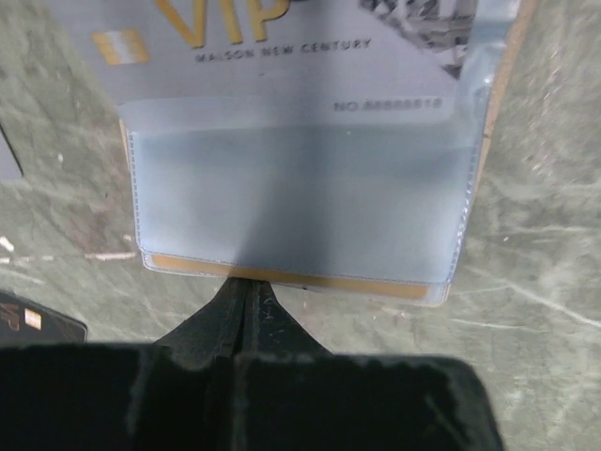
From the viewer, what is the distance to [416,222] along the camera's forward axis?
0.109 meters

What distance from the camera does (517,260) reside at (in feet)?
0.430

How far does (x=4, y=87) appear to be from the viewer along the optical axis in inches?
4.75

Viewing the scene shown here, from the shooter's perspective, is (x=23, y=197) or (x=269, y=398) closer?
(x=269, y=398)

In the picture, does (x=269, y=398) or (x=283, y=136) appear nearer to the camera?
(x=269, y=398)

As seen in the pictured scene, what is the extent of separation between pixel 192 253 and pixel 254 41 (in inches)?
2.52

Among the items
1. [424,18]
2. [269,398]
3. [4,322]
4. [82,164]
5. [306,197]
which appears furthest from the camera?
[4,322]

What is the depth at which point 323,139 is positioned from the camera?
0.105 m

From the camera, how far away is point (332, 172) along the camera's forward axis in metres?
0.108

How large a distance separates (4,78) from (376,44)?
113mm

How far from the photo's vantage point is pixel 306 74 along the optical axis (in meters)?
0.097

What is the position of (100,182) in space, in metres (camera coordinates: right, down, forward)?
(-0.070, -0.015, 0.137)

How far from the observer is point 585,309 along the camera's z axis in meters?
0.138

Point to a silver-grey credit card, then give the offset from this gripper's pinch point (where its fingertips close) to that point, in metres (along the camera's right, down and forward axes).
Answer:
[275, 66], offset (0.012, -0.056, -0.051)

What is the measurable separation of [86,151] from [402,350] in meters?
0.138

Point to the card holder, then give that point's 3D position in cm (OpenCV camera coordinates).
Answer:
(299, 202), at (-0.1, -0.6, 11.2)

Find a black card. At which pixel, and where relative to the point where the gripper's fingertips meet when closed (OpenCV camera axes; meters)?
(26, 319), offset (-0.119, 0.029, 0.042)

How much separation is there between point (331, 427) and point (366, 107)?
0.083 metres

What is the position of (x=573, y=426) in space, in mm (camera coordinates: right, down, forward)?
(112, 82, 174)

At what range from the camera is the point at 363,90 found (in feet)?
0.319
